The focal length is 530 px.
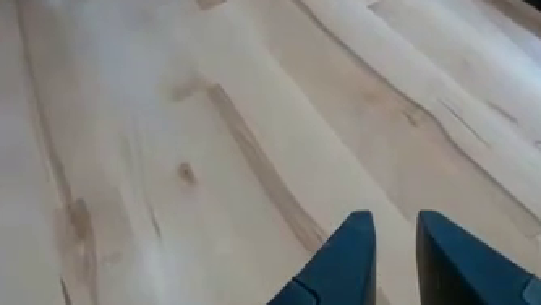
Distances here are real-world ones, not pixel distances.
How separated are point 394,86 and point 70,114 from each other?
0.23 meters

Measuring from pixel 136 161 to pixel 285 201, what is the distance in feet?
0.36

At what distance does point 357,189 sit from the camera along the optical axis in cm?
29.8

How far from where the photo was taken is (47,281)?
30.7 centimetres

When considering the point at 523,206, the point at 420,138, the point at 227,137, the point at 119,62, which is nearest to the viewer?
the point at 523,206

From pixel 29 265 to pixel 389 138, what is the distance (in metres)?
0.22

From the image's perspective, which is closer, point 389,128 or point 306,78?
point 389,128

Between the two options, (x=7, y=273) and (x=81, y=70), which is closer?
(x=7, y=273)

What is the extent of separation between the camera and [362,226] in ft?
0.31

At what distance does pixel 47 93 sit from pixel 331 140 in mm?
229

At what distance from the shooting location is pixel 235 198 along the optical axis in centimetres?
31.5

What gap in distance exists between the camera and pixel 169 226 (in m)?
0.31

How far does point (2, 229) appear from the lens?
0.34 m

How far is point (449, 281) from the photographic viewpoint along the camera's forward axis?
80 millimetres

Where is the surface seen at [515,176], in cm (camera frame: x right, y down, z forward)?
(13.7, 1.3, 27.7)

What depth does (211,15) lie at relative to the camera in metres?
0.45

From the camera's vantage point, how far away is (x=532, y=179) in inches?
10.72

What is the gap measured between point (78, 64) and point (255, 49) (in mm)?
144

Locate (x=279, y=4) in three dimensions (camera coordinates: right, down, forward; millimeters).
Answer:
(9, -123, 442)

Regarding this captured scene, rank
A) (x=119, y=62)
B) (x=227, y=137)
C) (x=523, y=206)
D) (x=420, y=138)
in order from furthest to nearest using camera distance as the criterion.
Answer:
(x=119, y=62)
(x=227, y=137)
(x=420, y=138)
(x=523, y=206)

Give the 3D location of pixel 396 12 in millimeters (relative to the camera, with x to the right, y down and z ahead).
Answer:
(98, -109, 400)

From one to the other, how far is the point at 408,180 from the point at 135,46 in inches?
10.20

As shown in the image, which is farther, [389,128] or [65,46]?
[65,46]
